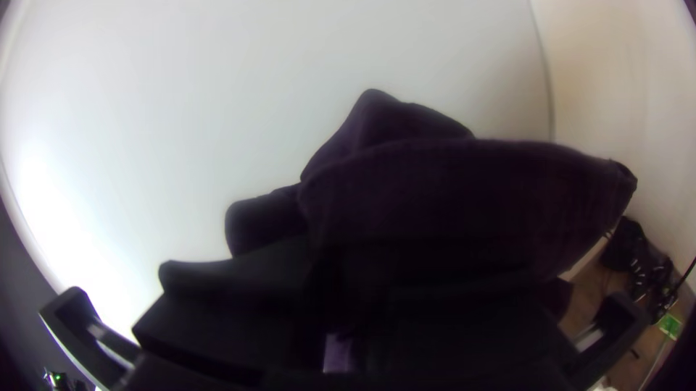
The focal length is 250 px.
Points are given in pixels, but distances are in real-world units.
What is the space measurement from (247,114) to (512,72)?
43.1 centimetres

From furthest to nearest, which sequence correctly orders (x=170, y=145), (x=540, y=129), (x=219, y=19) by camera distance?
(x=540, y=129) → (x=170, y=145) → (x=219, y=19)

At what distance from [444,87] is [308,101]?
0.647 ft

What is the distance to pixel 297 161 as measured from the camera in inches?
13.84

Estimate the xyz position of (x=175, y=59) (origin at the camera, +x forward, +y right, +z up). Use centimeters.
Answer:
(26.7, -24.7, 15.3)

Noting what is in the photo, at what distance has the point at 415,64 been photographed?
31.8 centimetres

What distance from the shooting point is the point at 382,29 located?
0.964 ft

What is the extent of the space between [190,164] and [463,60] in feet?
1.46

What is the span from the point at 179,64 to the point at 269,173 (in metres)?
0.21

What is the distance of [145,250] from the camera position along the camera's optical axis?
389 mm

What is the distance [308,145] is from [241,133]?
3.86 inches

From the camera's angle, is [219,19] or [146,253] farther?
[146,253]

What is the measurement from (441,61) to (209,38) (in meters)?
0.33

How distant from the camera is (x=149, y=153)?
1.025 ft

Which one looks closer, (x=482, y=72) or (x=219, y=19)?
(x=219, y=19)

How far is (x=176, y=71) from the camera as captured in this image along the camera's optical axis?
0.27 metres

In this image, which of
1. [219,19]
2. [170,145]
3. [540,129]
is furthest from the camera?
[540,129]

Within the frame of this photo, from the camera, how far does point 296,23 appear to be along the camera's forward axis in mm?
278

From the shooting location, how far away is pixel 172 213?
360 millimetres

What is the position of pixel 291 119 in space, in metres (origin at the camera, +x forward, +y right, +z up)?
(0.327, -0.077, 0.064)

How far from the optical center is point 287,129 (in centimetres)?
33.1

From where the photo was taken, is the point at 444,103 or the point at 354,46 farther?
the point at 444,103

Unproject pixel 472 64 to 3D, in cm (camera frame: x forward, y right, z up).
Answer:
(32.6, 19.0, 15.6)
